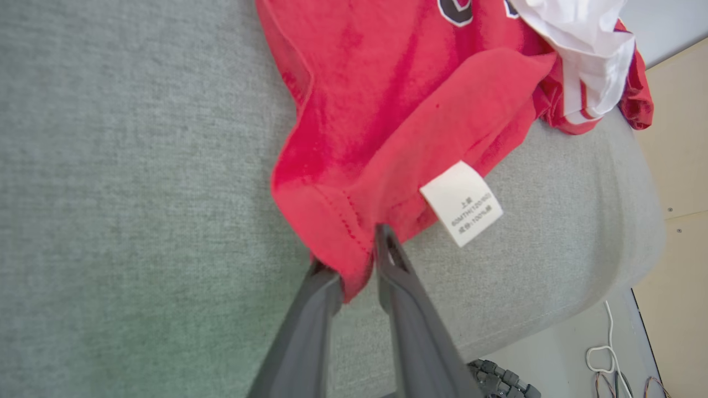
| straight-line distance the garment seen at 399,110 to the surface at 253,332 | 11.2cm |
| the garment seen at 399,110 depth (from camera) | 13.2cm |
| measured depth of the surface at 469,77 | 13.5cm |
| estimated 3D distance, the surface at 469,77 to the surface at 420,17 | 4.2cm |
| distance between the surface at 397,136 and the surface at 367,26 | 5.5cm |
